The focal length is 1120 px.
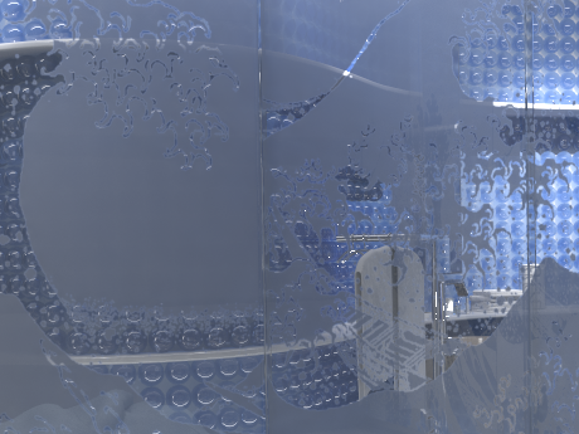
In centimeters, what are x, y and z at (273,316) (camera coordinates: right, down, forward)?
(-5, 33, 372)

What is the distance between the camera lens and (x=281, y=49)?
377 centimetres

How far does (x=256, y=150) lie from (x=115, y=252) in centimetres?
58

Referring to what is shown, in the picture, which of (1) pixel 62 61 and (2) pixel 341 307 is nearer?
(1) pixel 62 61

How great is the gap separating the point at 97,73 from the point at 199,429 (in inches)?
46.5

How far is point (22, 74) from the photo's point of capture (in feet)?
11.3

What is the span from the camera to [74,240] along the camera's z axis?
3.50m

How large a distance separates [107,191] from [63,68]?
398mm

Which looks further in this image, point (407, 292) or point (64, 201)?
point (407, 292)

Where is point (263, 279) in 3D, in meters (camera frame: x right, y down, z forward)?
(-0.08, 0.21, 3.72)

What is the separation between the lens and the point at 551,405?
413 cm

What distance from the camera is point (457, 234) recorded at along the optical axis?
13.2 feet

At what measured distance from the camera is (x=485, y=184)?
4068mm

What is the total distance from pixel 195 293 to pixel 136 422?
451 millimetres

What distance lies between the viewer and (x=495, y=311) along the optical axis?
4071 mm

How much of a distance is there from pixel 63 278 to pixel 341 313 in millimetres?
950

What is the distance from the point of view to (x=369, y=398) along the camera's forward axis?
3.86 m

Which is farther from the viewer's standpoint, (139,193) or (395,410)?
(395,410)

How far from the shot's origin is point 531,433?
4.09 m

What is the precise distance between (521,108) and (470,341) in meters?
0.89

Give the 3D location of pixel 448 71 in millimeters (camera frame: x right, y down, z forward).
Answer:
(573, -524, 4020)

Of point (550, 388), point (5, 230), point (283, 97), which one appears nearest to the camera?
point (5, 230)

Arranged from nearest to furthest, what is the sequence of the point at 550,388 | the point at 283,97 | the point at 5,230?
the point at 5,230
the point at 283,97
the point at 550,388
